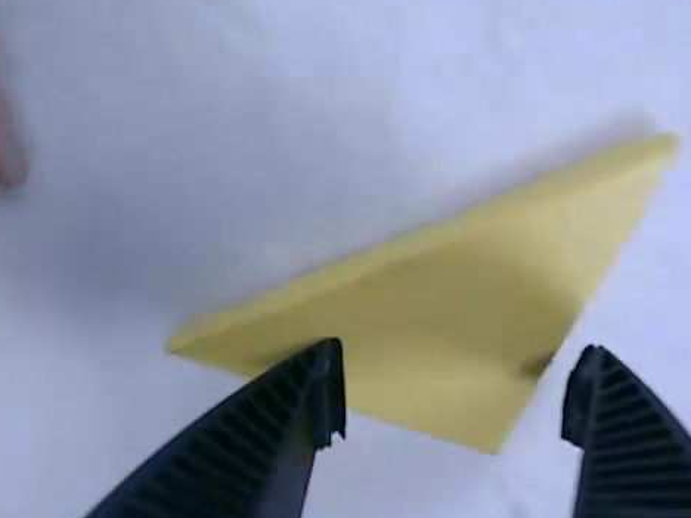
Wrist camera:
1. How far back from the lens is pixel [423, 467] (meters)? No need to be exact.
0.14
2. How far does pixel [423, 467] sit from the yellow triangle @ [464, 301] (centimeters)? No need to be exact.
4
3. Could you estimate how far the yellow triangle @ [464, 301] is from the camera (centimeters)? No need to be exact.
12
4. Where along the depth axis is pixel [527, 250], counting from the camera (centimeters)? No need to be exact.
12
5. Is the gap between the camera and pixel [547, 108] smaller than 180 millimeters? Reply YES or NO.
YES
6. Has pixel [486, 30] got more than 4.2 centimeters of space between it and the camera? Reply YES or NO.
YES
